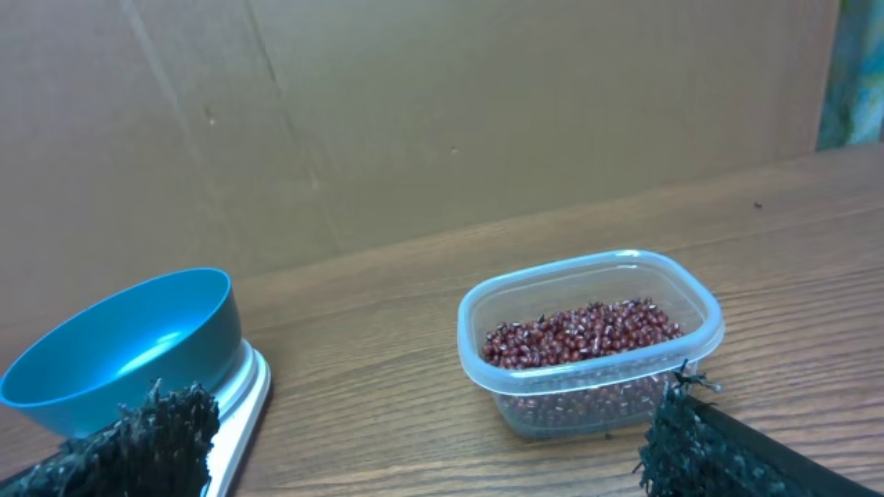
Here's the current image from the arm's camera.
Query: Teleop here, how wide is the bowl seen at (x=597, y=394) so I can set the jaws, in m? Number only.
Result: 0.151
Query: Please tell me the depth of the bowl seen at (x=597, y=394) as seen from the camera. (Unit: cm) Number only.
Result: 26.1
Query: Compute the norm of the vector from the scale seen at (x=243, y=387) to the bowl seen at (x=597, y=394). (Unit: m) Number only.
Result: 0.276
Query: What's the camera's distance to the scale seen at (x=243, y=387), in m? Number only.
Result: 0.367
